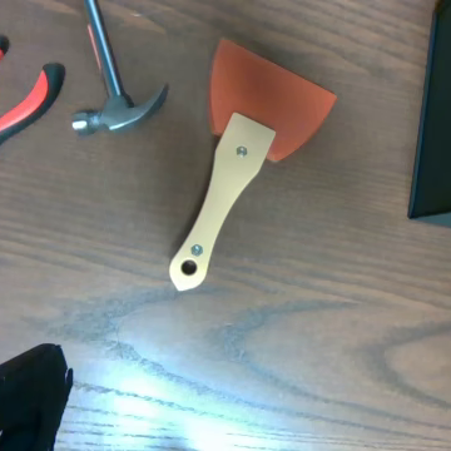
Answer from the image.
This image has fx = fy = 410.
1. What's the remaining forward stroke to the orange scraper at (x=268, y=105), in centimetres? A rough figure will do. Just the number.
24
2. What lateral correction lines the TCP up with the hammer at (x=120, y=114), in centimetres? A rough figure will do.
left 10
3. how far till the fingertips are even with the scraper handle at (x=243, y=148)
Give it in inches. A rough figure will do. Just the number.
8
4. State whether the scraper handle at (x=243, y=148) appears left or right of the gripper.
left
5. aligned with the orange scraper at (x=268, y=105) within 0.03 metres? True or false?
True.
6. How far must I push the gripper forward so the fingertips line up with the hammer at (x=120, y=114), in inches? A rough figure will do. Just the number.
8
